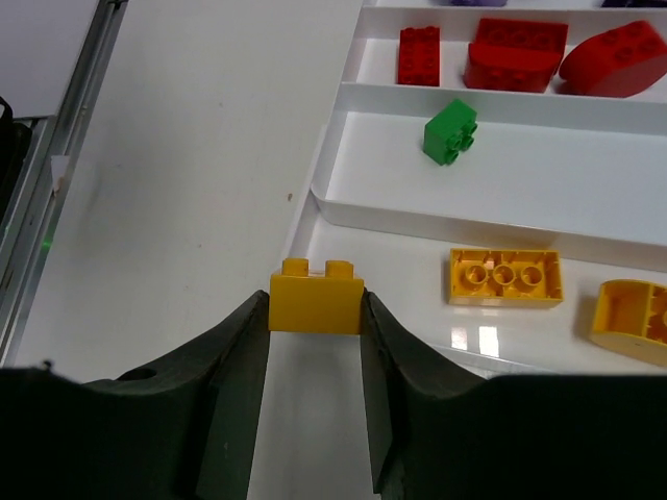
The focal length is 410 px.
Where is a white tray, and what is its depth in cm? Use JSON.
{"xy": [564, 172], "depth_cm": 28.4}
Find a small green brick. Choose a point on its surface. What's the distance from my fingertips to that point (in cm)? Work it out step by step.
Where the fingertips would meet: pixel (316, 301), depth: about 14.9 cm
Small green brick: pixel (448, 132), depth: about 27.5 cm
Forward = object depth - fingertip depth = 27.5 - 14.9 = 12.6 cm
Right of the fingertips: about 8.4 cm
Down from the fingertips: about -10.0 cm
Straight-line distance = sqrt(forward^2 + right^2 + down^2) = sqrt(12.6^2 + 8.4^2 + (-10.0)^2) = 18.1 cm
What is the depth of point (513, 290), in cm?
24.9
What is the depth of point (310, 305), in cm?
13.4
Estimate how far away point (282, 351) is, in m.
0.279
